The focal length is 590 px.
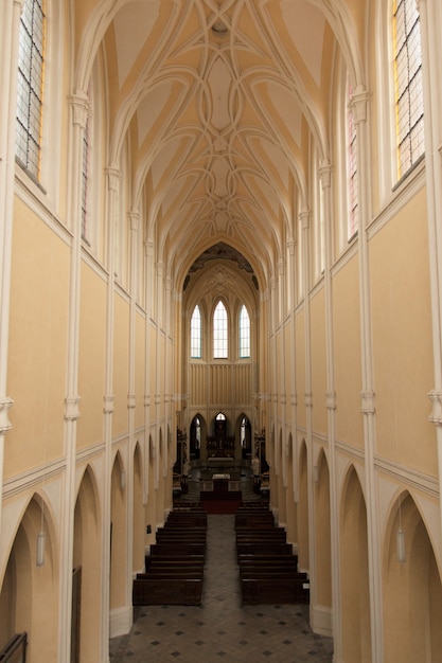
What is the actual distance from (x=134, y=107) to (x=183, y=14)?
8.63ft

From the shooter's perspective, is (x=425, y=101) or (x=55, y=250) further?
(x=55, y=250)

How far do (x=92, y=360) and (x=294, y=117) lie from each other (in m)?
10.9

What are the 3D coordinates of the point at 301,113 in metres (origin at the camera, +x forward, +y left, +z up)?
(18.75, -2.57, 6.94)

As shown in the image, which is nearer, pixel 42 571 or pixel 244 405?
pixel 42 571

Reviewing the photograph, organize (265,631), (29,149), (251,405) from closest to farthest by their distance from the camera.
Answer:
(29,149)
(265,631)
(251,405)

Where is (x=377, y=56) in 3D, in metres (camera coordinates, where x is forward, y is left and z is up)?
(11.27, -3.00, 5.27)

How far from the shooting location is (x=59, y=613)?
32.7ft

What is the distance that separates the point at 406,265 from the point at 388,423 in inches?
109

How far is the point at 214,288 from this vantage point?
47.8m

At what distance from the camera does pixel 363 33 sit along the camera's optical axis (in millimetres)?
11852

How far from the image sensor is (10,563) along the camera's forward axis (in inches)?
393

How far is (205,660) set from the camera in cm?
1479

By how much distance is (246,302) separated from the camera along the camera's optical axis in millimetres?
45594

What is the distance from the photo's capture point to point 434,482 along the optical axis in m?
7.84

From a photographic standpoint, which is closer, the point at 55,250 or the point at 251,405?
the point at 55,250

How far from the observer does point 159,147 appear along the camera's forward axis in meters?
19.6

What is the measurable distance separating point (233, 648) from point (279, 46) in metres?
16.0

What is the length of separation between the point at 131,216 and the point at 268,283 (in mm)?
15131

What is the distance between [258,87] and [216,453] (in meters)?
33.3

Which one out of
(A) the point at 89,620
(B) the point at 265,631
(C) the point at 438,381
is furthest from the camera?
(B) the point at 265,631

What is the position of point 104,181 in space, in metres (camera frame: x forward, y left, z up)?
(14.95, 2.96, 3.81)

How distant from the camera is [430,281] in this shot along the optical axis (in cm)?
756
